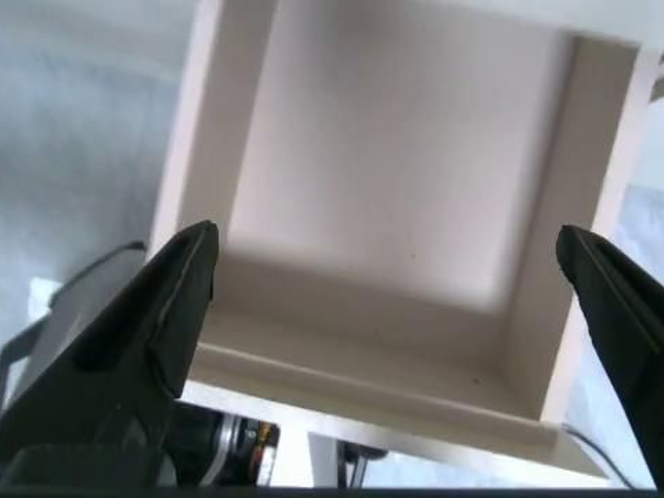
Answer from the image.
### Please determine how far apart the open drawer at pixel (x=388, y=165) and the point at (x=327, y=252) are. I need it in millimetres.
around 114 mm

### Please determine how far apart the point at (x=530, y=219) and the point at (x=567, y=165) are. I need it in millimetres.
around 78 mm

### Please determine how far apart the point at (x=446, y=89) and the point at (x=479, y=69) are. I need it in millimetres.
around 38 mm

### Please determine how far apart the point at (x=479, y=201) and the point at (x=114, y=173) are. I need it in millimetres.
around 702 mm

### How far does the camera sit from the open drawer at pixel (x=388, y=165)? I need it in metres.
around 0.481 m

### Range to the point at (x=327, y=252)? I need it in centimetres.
around 49.7 cm

